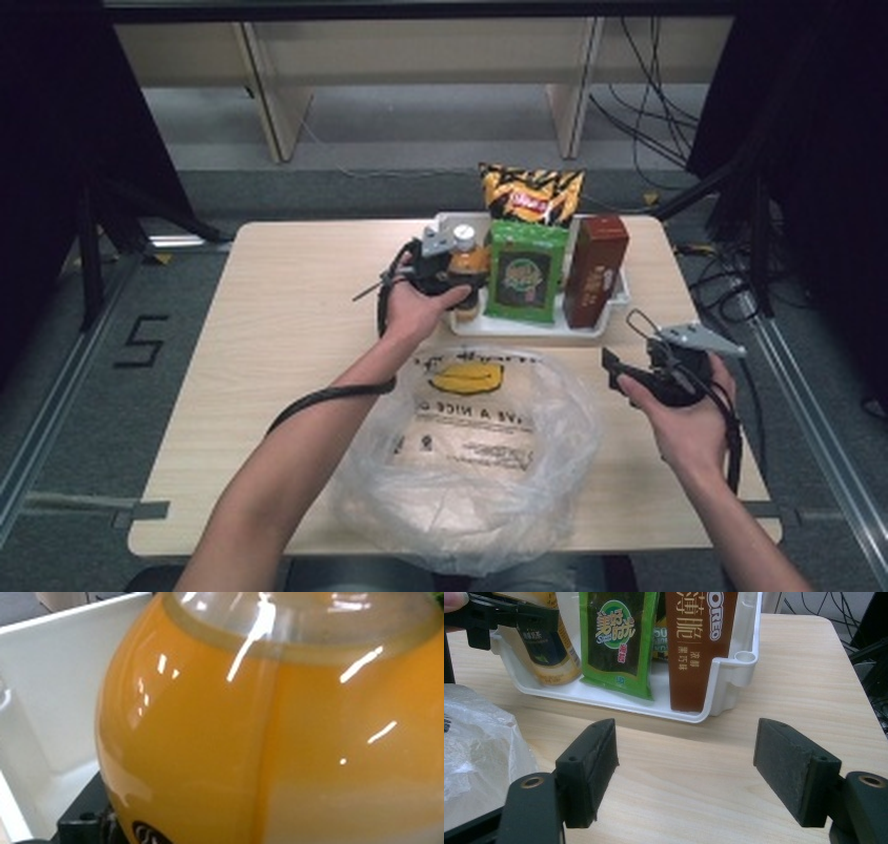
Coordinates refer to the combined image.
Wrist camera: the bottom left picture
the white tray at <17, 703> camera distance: 0.177 m
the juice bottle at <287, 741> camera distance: 0.050 m
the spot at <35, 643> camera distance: 0.175 m
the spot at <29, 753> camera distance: 0.187 m
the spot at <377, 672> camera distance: 0.053 m
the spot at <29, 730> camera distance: 0.187 m
